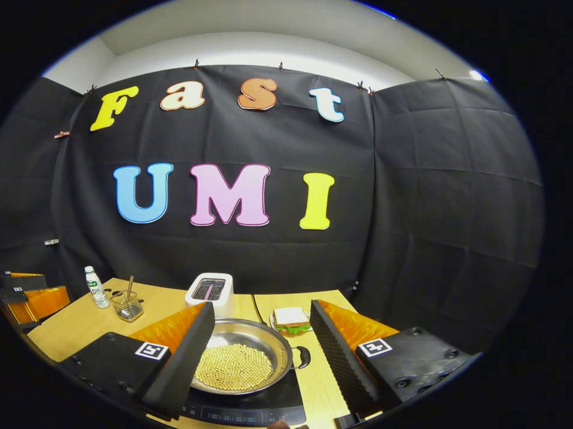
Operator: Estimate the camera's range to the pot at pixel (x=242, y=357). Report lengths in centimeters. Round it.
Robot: 32 centimeters.
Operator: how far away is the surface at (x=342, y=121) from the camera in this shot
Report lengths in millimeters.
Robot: 980 millimeters.
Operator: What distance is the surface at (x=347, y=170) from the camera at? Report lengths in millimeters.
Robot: 1006 millimeters.
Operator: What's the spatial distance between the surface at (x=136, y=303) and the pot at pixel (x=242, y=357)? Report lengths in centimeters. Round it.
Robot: 47 centimeters.
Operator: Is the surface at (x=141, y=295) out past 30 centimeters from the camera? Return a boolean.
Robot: True
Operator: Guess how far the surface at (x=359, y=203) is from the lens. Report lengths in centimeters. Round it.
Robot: 104 centimeters.
